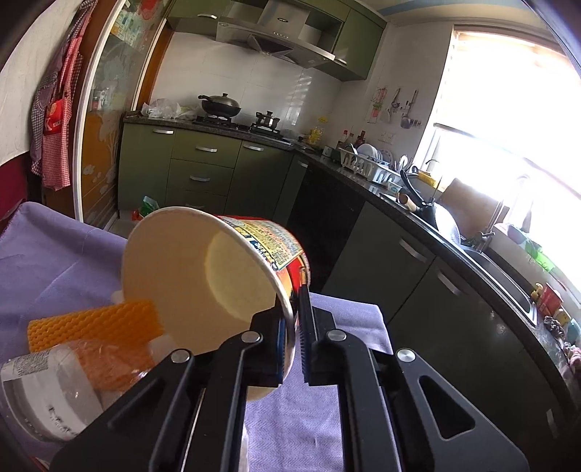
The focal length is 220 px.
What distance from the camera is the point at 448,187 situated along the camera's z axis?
1.040 m

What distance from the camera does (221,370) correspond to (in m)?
0.060

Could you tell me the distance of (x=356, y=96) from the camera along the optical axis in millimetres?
1713

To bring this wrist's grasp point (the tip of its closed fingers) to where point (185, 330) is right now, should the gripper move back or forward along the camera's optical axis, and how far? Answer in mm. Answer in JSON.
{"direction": "forward", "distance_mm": 20}

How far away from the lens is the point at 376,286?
82.8 centimetres

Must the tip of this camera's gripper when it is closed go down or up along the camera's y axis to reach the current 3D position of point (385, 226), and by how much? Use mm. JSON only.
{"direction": "up", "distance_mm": 87}

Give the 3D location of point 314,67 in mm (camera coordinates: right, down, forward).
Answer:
(257, -1657, 1670)

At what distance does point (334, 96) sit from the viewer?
76.06 inches

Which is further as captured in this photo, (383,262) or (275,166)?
(275,166)

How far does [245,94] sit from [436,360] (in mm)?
2208

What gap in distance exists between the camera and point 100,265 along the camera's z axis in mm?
177

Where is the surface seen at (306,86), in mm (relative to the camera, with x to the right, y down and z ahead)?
(178, -1489, 1796)

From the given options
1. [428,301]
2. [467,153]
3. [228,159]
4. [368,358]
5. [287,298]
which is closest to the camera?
[368,358]

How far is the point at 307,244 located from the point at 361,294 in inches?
20.56

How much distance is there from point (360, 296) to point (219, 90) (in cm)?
190.7

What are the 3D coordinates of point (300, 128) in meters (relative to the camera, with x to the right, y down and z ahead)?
(0.119, -1.087, 2.001)

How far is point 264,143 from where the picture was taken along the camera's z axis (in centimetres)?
147.6

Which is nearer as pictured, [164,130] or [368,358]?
[368,358]

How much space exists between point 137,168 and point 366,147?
1.620 metres

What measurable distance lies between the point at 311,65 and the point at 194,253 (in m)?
2.155

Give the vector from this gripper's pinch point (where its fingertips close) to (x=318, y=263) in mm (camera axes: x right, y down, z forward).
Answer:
(166, 98, 1086)

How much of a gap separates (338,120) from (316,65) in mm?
591

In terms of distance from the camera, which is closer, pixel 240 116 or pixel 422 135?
pixel 422 135

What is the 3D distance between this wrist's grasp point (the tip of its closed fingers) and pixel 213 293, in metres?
0.069

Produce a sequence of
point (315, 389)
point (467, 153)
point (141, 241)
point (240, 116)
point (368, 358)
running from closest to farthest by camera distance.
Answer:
point (368, 358) < point (141, 241) < point (315, 389) < point (467, 153) < point (240, 116)

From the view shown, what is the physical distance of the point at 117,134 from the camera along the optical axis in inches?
41.68

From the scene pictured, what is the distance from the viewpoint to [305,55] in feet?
4.491
